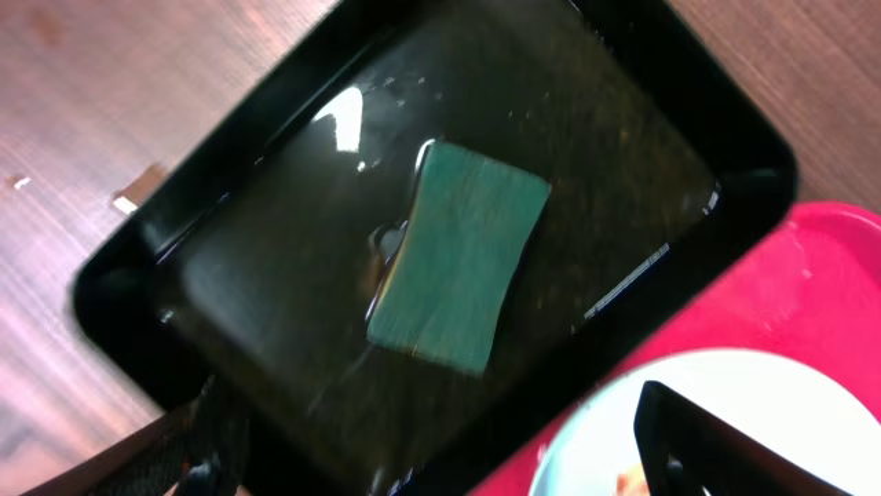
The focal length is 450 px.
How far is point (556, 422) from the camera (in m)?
0.204
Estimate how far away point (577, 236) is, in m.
0.224
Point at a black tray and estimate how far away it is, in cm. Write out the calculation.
Pixel: (653, 153)
Edge pixels: (283, 62), (575, 397)
Span in pixels = sqrt((575 - 283)**2 + (397 - 62)**2) = 444 px
Actual span ~ 19.6 cm
Depth = focal length * actual span / span in pixels = 450 * 19.6 / 444 = 19.9 cm
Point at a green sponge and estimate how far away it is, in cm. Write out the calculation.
Pixel: (478, 204)
Edge pixels: (422, 357), (492, 160)
Span in pixels = sqrt((492 - 422)**2 + (357 - 160)**2) = 209 px
Actual span ~ 9.4 cm
Depth = focal length * actual span / span in pixels = 450 * 9.4 / 209 = 20.2 cm
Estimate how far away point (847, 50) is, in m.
0.220
